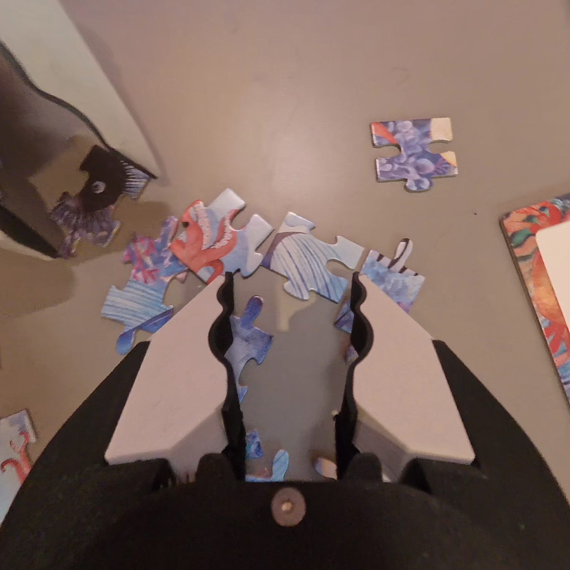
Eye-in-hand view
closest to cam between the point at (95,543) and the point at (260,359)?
The point at (95,543).

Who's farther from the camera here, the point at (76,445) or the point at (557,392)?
The point at (557,392).

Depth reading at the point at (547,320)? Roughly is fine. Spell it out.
Sixteen centimetres.

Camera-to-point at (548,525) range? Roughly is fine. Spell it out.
Five centimetres.

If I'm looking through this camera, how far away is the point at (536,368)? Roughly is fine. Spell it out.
Sixteen centimetres.

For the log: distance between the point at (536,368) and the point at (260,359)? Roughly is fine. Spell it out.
Fifteen centimetres.

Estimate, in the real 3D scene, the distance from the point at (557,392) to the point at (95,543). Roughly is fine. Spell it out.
Twenty-one centimetres.

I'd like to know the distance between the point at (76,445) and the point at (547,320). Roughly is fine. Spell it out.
Twenty-two centimetres.

